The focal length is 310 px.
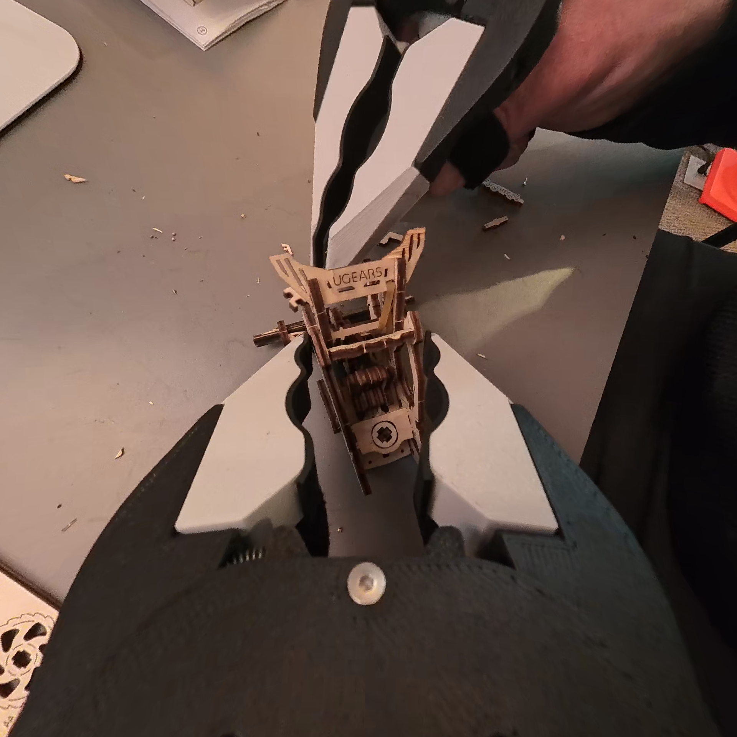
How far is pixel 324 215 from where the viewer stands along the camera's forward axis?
138mm

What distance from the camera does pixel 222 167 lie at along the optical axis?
19.6cm

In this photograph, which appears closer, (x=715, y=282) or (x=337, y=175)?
(x=337, y=175)

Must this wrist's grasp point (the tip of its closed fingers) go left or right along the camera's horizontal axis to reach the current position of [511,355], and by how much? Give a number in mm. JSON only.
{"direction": "right", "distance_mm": 86}

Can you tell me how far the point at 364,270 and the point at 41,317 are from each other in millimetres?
177

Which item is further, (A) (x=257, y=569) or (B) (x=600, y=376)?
(B) (x=600, y=376)

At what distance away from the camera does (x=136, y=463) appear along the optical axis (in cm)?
15.1

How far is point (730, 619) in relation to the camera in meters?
0.15

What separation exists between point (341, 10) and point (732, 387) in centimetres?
26.4

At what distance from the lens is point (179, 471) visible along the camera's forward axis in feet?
0.23

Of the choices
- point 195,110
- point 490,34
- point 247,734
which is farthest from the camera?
point 195,110

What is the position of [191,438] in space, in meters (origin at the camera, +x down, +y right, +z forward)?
(0.018, -0.046, 0.080)

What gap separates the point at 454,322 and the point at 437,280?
29mm

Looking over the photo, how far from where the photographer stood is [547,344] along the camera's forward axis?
191mm

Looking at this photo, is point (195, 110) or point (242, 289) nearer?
point (242, 289)

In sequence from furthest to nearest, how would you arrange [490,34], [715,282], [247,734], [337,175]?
[715,282] → [337,175] → [490,34] → [247,734]

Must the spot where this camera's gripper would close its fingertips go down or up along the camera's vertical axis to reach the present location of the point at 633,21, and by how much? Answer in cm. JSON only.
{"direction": "up", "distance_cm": 11.0}

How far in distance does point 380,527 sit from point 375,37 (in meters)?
0.21

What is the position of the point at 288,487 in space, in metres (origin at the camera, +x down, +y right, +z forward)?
(0.026, -0.018, 0.068)

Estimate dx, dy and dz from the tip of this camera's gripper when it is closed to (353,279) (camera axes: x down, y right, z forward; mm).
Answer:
(-17, -6, -38)

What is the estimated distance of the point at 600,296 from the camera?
0.20 metres

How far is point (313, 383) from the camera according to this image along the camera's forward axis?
16.9cm

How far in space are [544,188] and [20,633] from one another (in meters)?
0.37

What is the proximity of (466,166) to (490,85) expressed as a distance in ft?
0.10

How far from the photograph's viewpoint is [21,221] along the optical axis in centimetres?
17.3

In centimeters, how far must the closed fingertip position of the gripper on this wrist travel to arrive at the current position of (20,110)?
25.3

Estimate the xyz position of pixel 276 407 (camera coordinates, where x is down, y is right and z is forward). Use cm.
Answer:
(1.1, -2.7, 9.0)
